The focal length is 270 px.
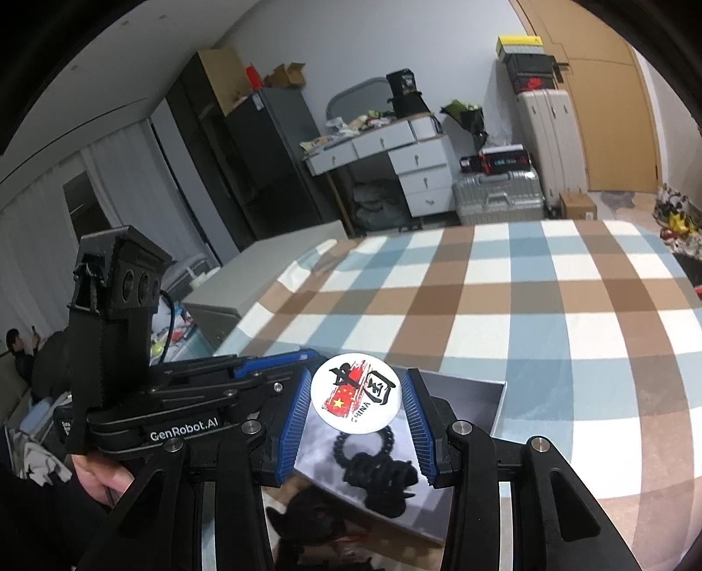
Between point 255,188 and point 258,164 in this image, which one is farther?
point 255,188

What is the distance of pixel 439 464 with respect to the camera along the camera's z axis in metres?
0.065

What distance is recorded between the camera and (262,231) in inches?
96.87

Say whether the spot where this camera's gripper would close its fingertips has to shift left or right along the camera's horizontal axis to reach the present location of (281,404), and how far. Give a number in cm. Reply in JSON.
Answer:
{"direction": "left", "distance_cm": 2.8}

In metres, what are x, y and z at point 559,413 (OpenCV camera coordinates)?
(0.155, 0.083, 0.153)

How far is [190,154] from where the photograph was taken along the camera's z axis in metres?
2.149

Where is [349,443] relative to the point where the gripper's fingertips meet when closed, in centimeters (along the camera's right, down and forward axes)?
(-0.8, 8.1, 8.0)

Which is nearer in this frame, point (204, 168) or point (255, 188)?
point (255, 188)

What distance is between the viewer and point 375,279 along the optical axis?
43.8cm

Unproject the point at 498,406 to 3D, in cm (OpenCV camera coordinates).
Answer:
(8.0, 5.8, 13.2)

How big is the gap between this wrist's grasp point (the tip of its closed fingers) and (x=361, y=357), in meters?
0.011

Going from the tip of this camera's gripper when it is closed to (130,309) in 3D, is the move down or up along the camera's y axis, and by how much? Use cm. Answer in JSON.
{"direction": "up", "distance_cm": 3.4}

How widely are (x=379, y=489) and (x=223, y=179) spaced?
9.264ft

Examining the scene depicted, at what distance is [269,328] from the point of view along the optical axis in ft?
1.445

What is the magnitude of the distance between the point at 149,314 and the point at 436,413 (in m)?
0.167

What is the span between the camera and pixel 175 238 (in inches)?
108.09

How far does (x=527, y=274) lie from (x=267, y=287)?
44.0 centimetres

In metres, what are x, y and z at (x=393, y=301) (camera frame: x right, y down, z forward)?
(0.048, -0.005, 0.368)

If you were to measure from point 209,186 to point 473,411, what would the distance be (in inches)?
119.77

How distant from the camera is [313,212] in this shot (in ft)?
6.469

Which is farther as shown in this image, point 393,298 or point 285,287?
point 285,287

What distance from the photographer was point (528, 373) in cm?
19.5

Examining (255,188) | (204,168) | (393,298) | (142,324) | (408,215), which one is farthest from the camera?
(204,168)

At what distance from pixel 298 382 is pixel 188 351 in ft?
2.828

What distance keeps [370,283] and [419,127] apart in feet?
4.459

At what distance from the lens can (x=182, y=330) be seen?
86.9 cm

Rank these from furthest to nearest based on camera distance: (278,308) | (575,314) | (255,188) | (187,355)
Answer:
1. (255,188)
2. (187,355)
3. (278,308)
4. (575,314)
